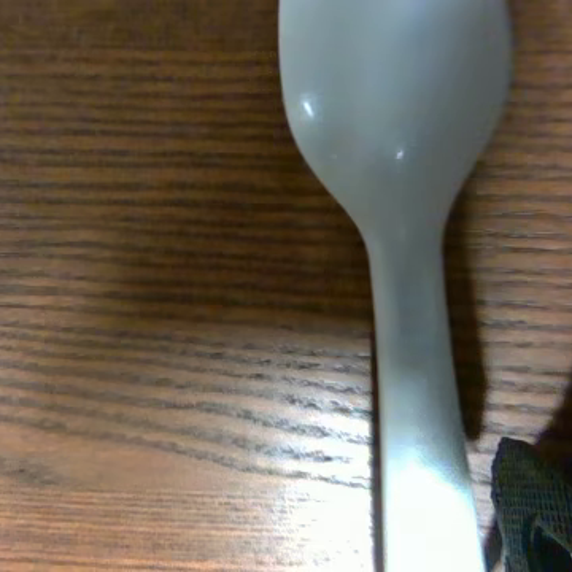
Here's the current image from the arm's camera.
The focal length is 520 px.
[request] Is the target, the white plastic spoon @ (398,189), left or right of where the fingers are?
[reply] right
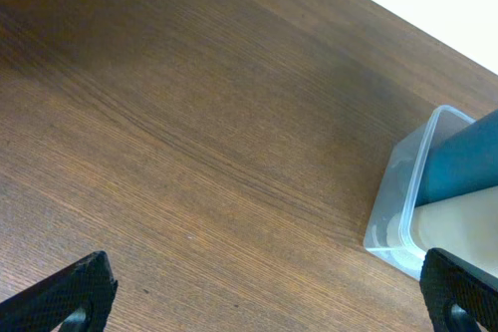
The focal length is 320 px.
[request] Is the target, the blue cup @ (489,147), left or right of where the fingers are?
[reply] right
